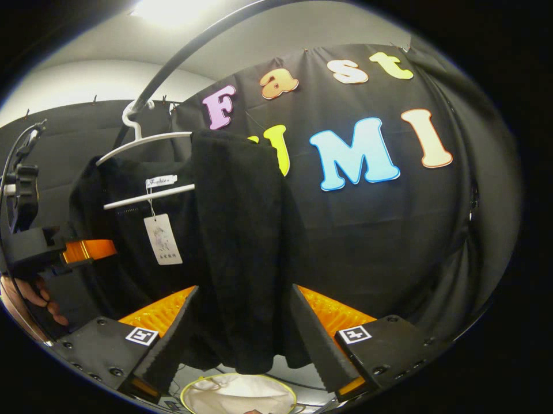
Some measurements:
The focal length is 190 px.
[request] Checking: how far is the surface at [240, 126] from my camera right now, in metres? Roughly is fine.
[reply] 0.95 m.
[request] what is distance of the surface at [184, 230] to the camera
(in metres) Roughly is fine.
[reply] 0.24 m.
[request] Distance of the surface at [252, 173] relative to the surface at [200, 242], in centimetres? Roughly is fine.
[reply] 13 cm.
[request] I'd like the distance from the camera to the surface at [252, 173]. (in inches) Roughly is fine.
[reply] 9 in.
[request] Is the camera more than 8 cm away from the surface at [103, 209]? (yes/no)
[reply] Yes.
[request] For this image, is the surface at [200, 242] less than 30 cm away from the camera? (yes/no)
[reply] Yes.
